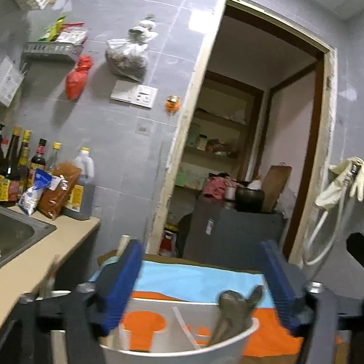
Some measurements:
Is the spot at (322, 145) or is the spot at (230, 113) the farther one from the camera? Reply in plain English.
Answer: The spot at (230, 113) is the more distant one.
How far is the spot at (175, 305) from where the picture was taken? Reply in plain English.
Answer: Around 0.19 m.
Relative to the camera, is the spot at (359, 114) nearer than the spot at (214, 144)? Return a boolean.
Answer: true
